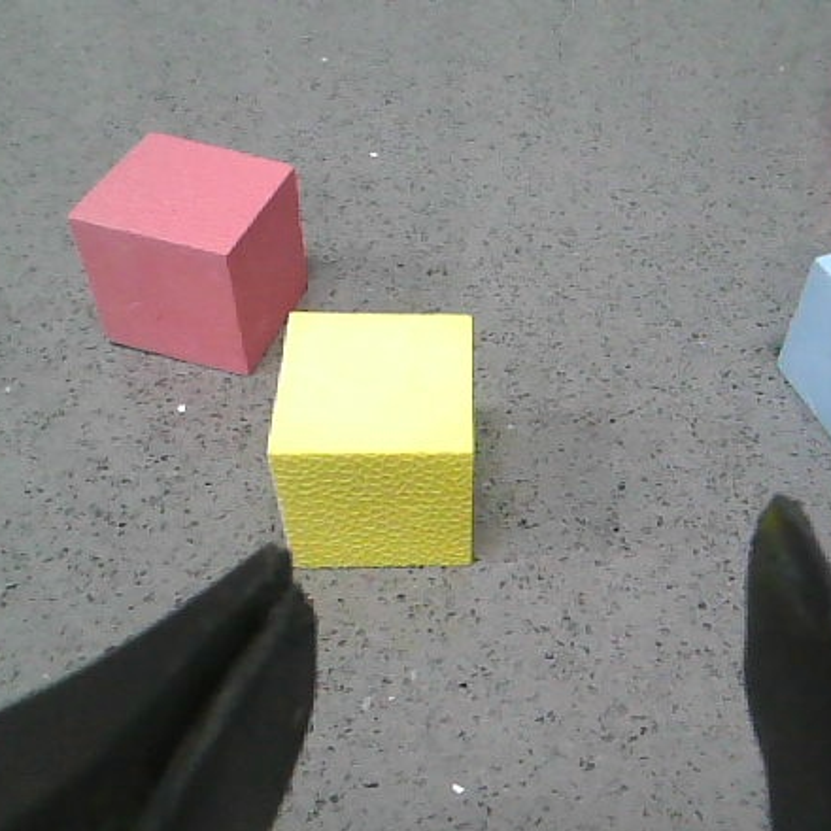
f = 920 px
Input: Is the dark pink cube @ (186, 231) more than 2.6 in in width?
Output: Yes.
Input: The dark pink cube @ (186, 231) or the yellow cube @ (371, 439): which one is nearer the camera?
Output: yellow cube
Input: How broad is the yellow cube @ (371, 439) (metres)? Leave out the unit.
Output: 0.059
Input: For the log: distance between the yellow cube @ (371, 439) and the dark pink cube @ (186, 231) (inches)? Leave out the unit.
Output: 4.7
